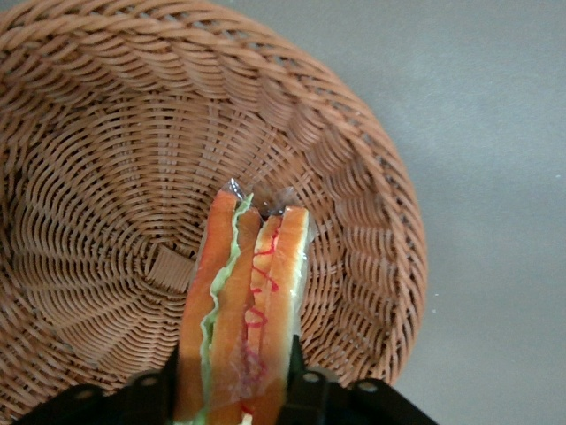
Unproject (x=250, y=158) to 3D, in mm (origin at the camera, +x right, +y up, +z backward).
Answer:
(-20, 34, -202)

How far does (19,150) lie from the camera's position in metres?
0.197

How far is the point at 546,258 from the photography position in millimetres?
236

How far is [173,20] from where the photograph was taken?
0.145m

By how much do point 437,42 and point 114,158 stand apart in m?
0.199

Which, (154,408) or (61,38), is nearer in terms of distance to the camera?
(154,408)

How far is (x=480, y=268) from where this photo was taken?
0.783 feet

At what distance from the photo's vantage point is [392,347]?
0.192 metres

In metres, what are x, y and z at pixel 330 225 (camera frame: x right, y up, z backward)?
(0.028, -0.005, -0.213)

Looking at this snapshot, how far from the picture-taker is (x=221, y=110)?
0.632 ft

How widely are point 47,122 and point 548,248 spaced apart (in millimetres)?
326

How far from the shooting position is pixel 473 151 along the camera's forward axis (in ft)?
0.699

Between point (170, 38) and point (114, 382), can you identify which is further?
point (114, 382)

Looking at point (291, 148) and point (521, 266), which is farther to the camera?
point (521, 266)

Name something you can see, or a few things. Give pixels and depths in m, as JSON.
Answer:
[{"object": "sandwich", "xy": [243, 302], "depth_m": 0.138}]

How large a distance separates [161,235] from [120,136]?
2.55 inches

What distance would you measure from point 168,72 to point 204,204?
7.6 cm

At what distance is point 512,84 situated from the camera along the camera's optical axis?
201 millimetres
